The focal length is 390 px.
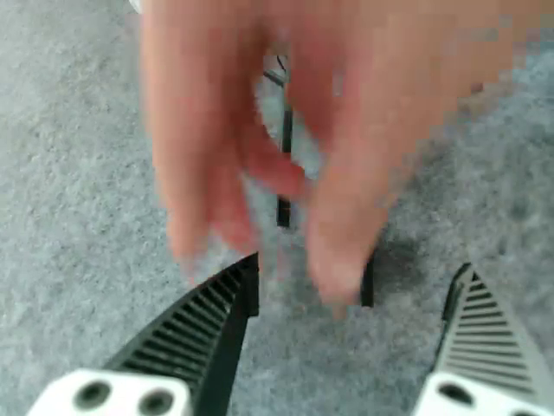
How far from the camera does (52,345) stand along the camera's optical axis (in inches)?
6.49

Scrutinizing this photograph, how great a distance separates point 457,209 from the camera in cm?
13.1

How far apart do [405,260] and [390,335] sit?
0.025 meters

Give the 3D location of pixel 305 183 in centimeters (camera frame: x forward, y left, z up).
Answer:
(14.7, -1.1, 0.9)

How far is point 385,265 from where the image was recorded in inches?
5.22

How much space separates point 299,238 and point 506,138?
0.257 feet

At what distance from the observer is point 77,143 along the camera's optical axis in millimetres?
194

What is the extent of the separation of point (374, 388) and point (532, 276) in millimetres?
59

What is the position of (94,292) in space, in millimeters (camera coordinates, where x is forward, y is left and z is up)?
(166, 76, -36)

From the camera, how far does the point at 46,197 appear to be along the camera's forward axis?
19.0cm

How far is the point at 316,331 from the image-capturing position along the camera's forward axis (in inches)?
5.25

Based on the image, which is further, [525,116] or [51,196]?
[51,196]

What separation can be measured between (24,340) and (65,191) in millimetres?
68

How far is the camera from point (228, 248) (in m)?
0.152

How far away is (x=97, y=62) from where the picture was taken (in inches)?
8.16

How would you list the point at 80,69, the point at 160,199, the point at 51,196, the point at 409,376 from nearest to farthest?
1. the point at 409,376
2. the point at 160,199
3. the point at 51,196
4. the point at 80,69

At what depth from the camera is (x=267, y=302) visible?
0.464 feet

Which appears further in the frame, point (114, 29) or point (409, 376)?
point (114, 29)

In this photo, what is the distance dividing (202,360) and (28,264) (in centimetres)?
14.1

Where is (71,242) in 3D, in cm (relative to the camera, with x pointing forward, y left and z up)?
(17.7, 9.2, -1.5)

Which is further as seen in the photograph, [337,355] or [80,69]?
[80,69]

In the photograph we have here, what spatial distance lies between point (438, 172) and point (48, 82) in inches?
8.10

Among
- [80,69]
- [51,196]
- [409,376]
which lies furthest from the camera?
[80,69]
